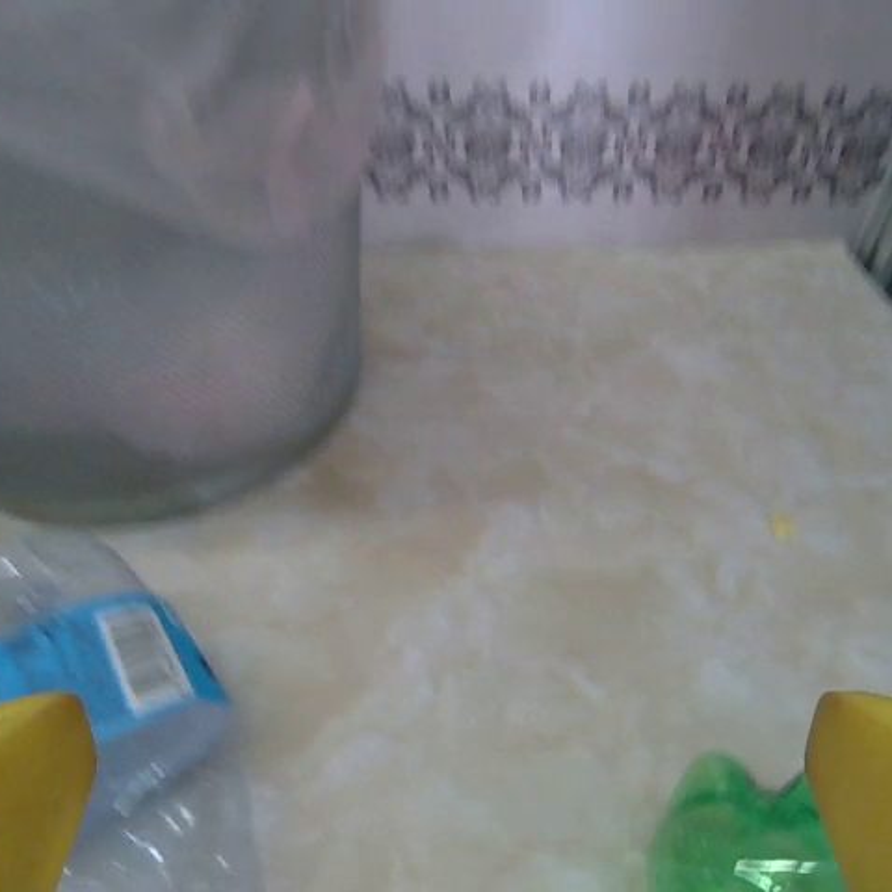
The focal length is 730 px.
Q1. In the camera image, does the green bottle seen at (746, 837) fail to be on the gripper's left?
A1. yes

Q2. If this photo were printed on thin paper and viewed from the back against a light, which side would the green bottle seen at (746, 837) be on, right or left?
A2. left

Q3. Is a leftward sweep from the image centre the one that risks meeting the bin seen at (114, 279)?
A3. yes

